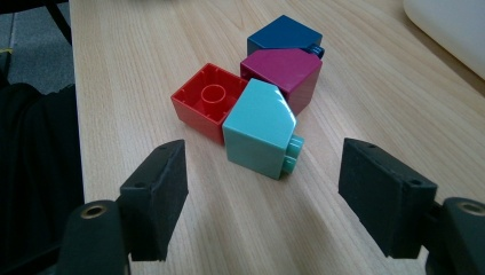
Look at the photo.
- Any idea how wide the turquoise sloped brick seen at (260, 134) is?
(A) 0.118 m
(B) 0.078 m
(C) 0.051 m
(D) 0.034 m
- (D) 0.034 m
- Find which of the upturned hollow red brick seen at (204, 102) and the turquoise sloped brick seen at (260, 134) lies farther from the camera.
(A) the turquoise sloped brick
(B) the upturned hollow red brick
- (B) the upturned hollow red brick
